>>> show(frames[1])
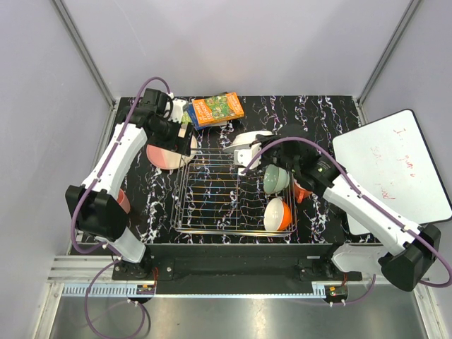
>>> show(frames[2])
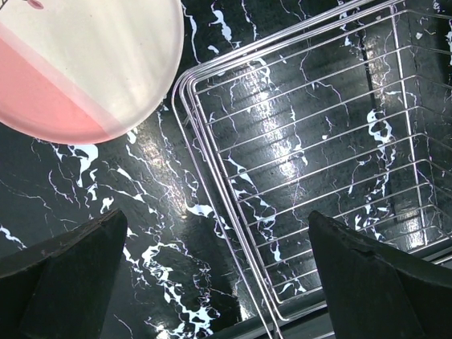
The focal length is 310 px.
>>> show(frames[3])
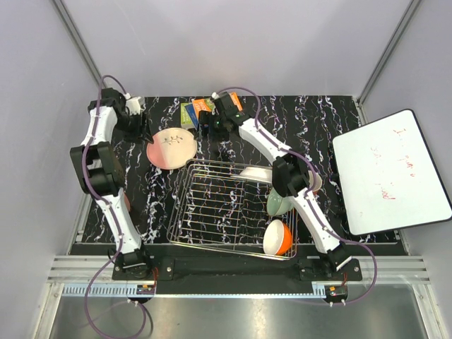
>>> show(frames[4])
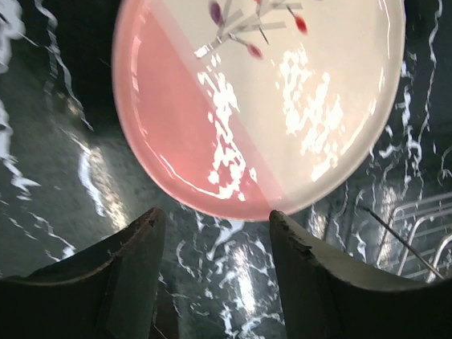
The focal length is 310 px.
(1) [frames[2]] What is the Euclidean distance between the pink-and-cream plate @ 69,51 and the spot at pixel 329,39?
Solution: 0.247 metres
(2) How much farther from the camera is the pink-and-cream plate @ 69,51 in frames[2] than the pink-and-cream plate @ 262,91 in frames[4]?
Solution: 0.063 metres
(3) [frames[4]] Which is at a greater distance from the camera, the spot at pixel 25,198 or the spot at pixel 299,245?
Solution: the spot at pixel 25,198
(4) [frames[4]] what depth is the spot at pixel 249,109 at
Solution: 0.218 metres
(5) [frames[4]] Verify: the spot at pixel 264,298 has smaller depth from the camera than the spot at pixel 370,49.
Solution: no
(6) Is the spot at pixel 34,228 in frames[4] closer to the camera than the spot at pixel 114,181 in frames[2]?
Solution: yes
